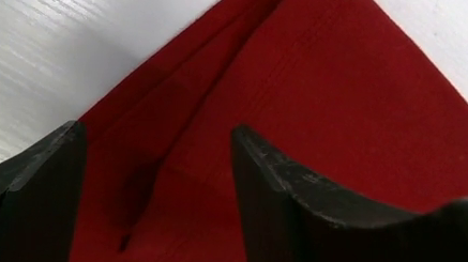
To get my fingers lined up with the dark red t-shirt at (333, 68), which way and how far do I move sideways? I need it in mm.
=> right by 75 mm
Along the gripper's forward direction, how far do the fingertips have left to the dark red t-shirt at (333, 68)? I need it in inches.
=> ~1.5 in
